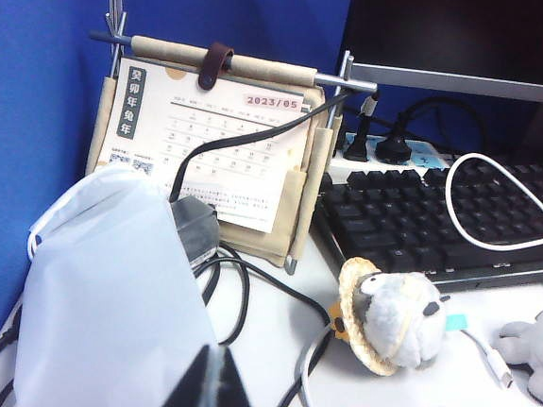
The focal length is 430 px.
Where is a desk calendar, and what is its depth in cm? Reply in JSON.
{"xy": [164, 114], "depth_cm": 36.0}
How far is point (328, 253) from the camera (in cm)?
38.0
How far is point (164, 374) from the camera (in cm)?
20.4
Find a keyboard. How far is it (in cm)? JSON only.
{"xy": [386, 218], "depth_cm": 37.5}
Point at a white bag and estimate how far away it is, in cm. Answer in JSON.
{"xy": [115, 326], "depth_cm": 22.4}
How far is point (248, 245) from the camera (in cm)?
35.6
